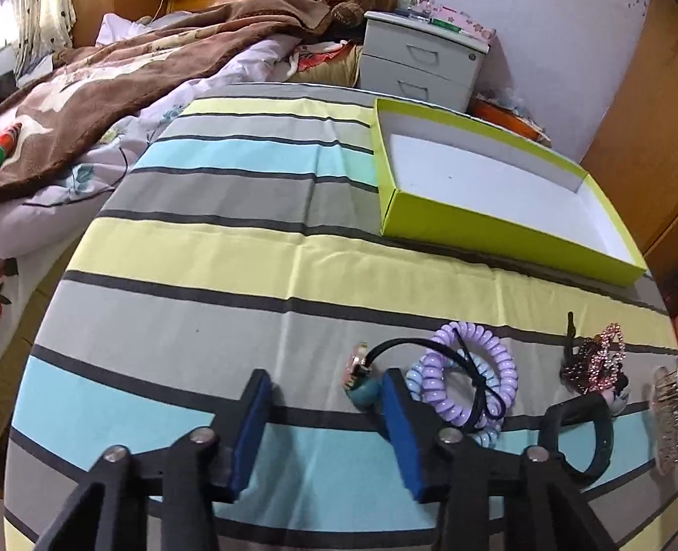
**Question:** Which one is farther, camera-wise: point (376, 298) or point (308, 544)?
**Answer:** point (376, 298)

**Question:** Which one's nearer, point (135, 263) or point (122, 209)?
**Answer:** point (135, 263)

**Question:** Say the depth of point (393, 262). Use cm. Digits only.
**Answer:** 17.0

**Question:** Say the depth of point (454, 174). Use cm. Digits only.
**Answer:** 23.6

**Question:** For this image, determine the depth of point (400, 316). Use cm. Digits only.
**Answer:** 15.0

